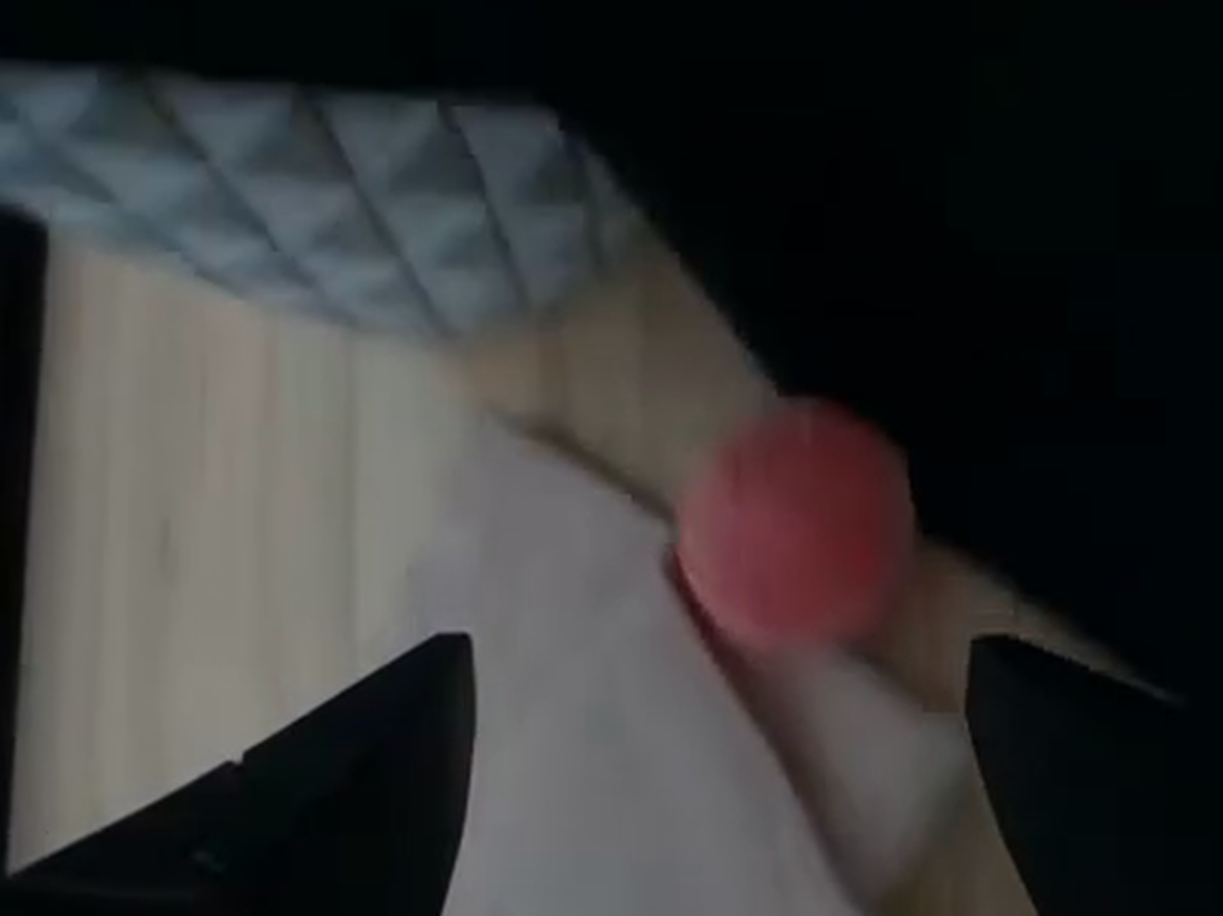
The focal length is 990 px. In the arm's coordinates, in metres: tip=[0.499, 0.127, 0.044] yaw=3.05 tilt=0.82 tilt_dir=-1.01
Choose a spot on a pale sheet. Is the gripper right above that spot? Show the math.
Pale sheet: at (632, 841)
Spot straight below the gripper: (852, 708)
Offset right in the picture ≈ -0.037 m
Offset up in the picture ≈ -0.019 m
Picture right, in the arm's axes = (cos(yaw), sin(yaw)) = (cos(3.05), sin(3.05)) = (-0.996, 0.091)
Picture up, in the arm's axes = (-sin(yaw), cos(yaw)) = (-0.091, -0.996)
Move = offset right × picture right + offset up × picture up = -0.037 × (-0.996, 0.091) + (-0.019) × (-0.091, -0.996) = (0.039, 0.016) m
New position = tip + move = (0.499, 0.127) + (0.039, 0.016) = (0.538, 0.143) m
Distance to move = √(0.039² + 0.016²) = 0.042 m
Lined up (within 0.02 m)? 0.042 ≥ 0.02, so no
